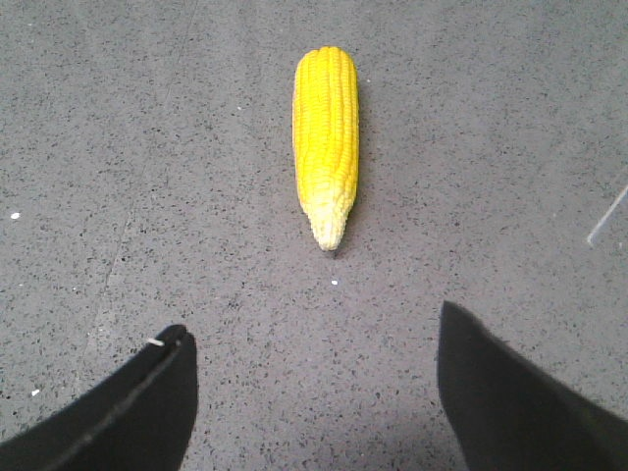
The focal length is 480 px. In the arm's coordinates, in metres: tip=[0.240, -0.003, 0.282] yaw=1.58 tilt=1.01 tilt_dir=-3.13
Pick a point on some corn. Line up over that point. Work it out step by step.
Corn: pixel (326, 137)
Where the gripper would land: below the image
Offset right in the image ≈ 0.007 m
Offset up in the image ≈ 0.207 m
Image right, in the arm's axes = (cos(yaw), sin(yaw)) = (cos(1.58), sin(1.58)) = (-0.009, 1.000)
Image up, in the arm's axes = (-sin(yaw), cos(yaw)) = (-1.000, -0.009)
Move = offset right × image right + offset up × image up = 0.007 × (-0.009, 1.000) + 0.207 × (-1.000, -0.009) = (-0.207, 0.005) m
New position = tip + move = (0.240, -0.003) + (-0.207, 0.005) = (0.033, 0.002) m
Distance to move = √((-0.207)² + 0.005²) = 0.207 m
Lined up before the move (within 0.02 m)? 0.207 ≥ 0.02, so no
